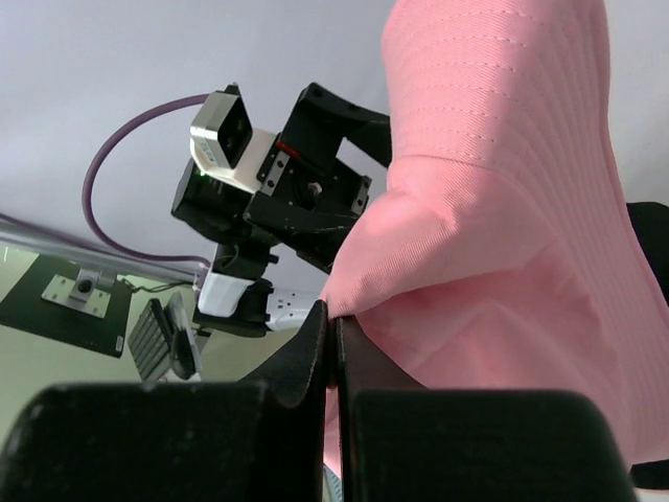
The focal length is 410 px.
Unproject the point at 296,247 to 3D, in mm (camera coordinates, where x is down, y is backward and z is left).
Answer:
(-5, -314, 29)

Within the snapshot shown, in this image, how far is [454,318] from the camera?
16.3 cm

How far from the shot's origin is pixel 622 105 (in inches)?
22.62

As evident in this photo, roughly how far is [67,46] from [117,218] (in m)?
0.32

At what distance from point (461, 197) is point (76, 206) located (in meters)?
0.83

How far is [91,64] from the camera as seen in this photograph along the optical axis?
645 millimetres

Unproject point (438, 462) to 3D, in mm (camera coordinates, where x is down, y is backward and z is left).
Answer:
(16, -31, -8)

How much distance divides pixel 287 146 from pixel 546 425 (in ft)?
1.04

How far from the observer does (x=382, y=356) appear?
0.09 meters

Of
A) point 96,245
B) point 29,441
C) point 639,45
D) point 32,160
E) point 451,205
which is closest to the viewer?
point 29,441

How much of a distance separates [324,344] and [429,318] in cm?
7.2

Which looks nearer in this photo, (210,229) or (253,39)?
(210,229)

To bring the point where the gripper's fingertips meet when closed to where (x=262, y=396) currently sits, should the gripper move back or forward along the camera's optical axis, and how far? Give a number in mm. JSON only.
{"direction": "back", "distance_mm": 115}

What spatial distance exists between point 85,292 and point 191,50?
537 millimetres

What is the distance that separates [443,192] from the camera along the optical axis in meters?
0.15

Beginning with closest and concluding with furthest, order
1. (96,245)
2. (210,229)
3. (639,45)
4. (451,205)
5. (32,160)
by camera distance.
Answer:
(451,205)
(210,229)
(639,45)
(32,160)
(96,245)

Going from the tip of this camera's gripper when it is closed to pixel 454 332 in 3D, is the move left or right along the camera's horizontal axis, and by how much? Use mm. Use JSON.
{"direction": "right", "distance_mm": 49}

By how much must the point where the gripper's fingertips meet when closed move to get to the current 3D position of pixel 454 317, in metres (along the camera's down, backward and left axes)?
(0.008, -0.014, -0.049)

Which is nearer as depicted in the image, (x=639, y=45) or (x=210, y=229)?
(x=210, y=229)

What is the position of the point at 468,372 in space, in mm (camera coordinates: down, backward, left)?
(47, -163, -53)

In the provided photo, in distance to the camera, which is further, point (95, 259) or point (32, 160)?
point (95, 259)

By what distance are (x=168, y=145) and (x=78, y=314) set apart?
378 millimetres

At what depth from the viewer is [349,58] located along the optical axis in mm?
736

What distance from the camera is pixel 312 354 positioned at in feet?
0.30

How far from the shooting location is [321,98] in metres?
0.34

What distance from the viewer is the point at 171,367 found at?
844mm

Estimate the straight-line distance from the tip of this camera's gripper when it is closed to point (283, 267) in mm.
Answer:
838
